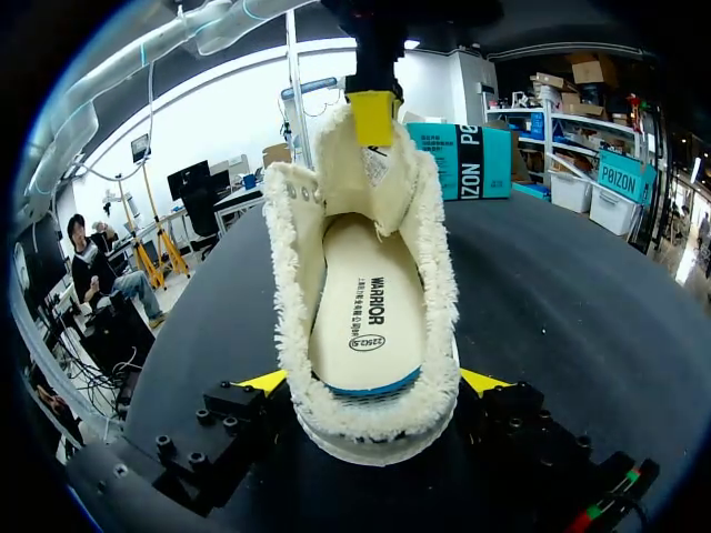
Am I right that the insole located at (372, 317) is closer to the camera than the spot at pixel (501, 269), or not?
Yep
What's the 3D distance the insole located at (372, 317) to the spot at pixel (413, 107) (mm)? Tell me briefly.
approx 3640 mm
Which is nearer to the camera, would you say: the spot at pixel (528, 362) or the spot at pixel (548, 313)? Tell me briefly.
Pretty sure it's the spot at pixel (528, 362).
how far away is the spot at pixel (230, 359) from the camera in this shot
I need it in mm. Tell me briefly.
135 mm from the camera.
Which one is more distant from the lens: the spot at pixel (457, 158) or the spot at pixel (413, 107)? Tell me briefly.
The spot at pixel (413, 107) is more distant.
Estimate the distance from the camera to the spot at pixel (284, 182). I need it in mm. Tell me briefly.
109 mm or so.
